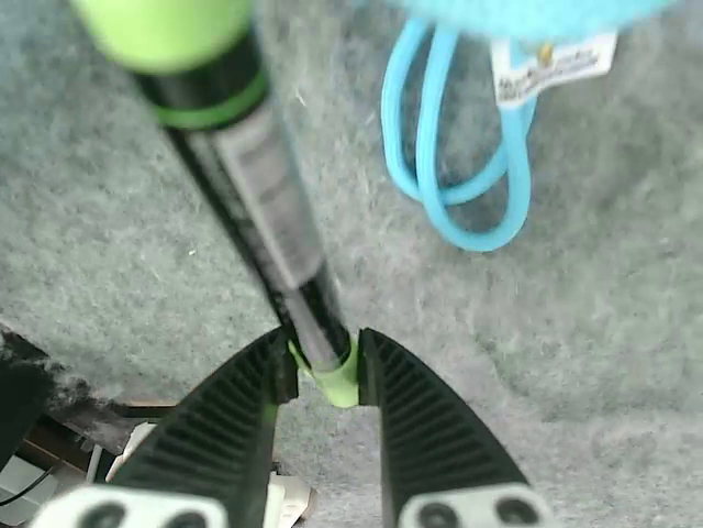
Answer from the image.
(1) depth of point <213, 405>
(in cm) A rough figure will do. Reply in plain English.
Solution: Roughly 10cm.
(2) From the camera's point of view, is point <581, 449> or point <620, 327> farther away? Reply in plain English.
Solution: Point <581, 449> is the more distant one.
(3) Need the closer of point <561, 360> and point <639, 37> to the camera. Reply in plain English.
Solution: I'd say point <639, 37>.
(4) Estimate depth: point <566, 447>. (in cm) A rough figure will do. Reply in plain English.
Solution: The depth is 23cm.
(5) Along the viewing direction, how far away is point <356, 305> in cm? A rough figure will do. Reply in plain English.
Solution: I'd say 19cm.
(6) What's the distance between point <620, 327> and point <356, 305> in cm? A rough figure will do. Reply in plain English.
Solution: roughly 10cm
(7) How far off is point <639, 37> from point <561, 360> in cm? A rough figure will do. Reply in plain English.
Solution: My estimate is 12cm.
